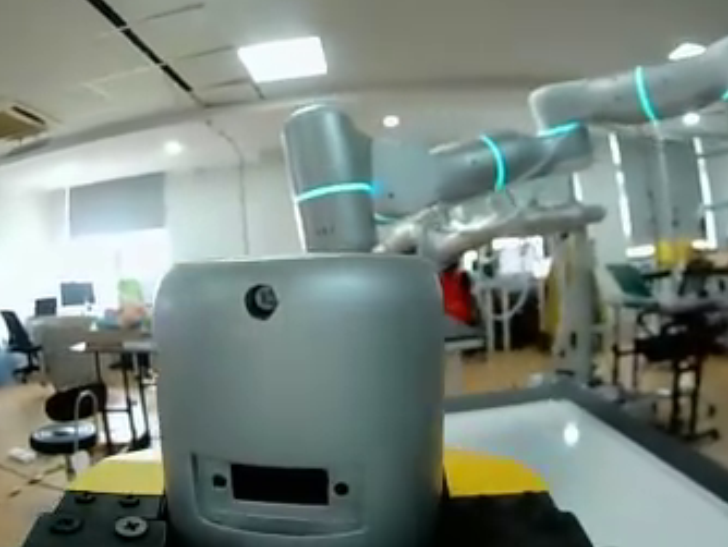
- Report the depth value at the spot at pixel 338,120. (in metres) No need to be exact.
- About 0.55 m.
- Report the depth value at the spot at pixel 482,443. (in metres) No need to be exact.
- About 0.59 m.
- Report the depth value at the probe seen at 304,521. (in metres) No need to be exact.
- About 0.07 m.
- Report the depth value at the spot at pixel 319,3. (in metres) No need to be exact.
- About 2.47 m.
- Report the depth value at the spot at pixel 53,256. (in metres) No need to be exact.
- About 4.90 m.
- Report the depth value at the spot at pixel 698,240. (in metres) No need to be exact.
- About 4.04 m.
